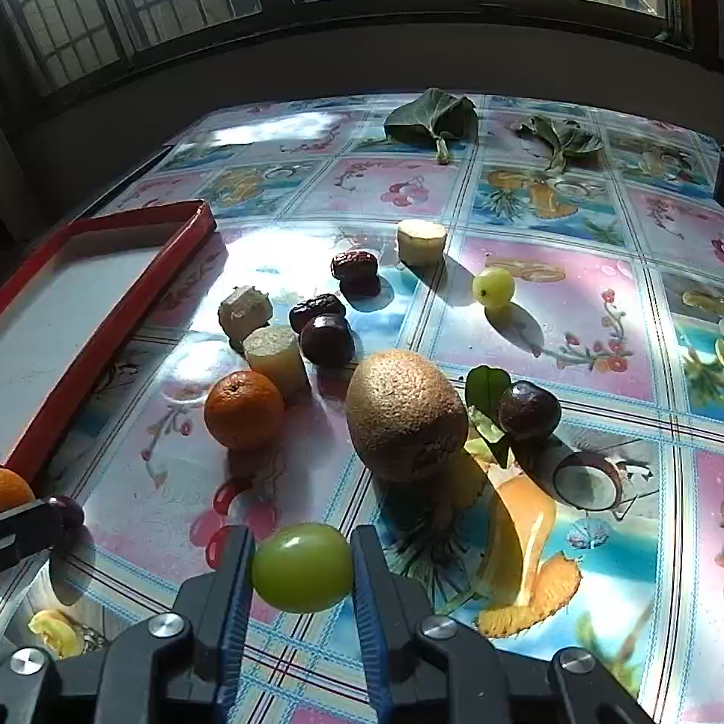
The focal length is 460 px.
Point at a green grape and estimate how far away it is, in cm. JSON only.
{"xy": [302, 573], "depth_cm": 10.5}
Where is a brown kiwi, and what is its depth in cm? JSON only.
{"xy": [407, 415], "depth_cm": 16.4}
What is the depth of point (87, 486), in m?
0.231
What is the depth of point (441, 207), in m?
0.321
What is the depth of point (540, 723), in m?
0.058
